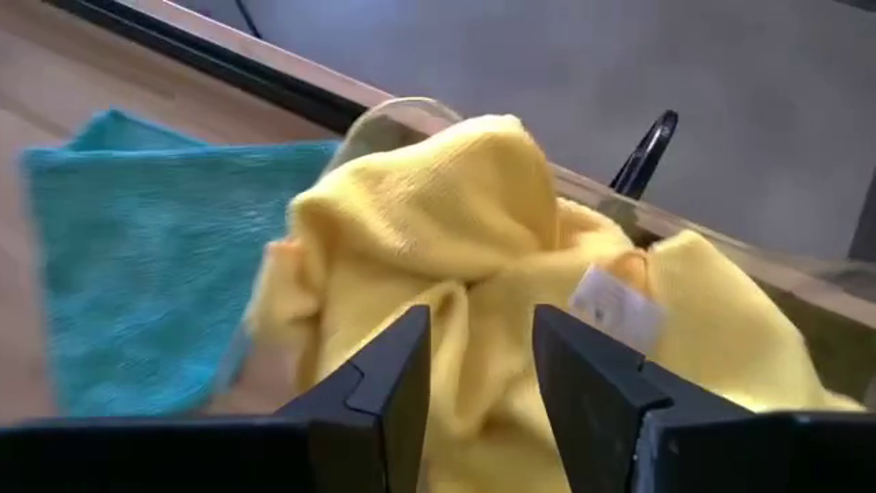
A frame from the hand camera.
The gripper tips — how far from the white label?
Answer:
Roughly 3.9in
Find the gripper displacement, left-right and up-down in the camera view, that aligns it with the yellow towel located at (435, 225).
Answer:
Left: 0.6in, up: 0.0in
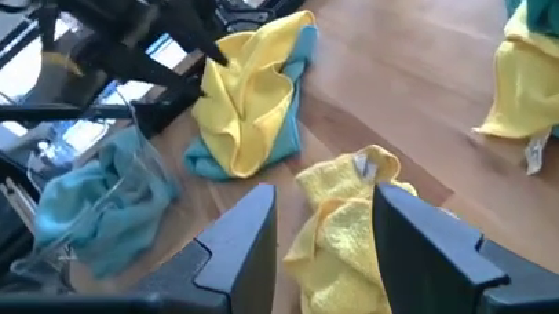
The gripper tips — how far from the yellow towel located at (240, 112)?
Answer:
Roughly 17.3in
